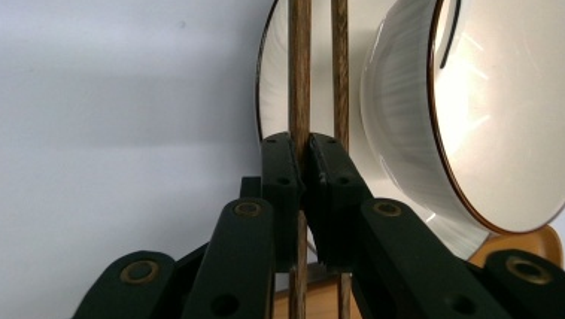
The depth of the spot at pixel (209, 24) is 0.141 meters.
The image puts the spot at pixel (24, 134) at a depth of 0.110 meters.
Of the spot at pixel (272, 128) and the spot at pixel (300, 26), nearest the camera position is the spot at pixel (300, 26).
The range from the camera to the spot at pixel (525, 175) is 0.154 meters.
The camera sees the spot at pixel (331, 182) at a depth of 0.080 meters.
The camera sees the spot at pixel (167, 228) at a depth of 0.134 meters.
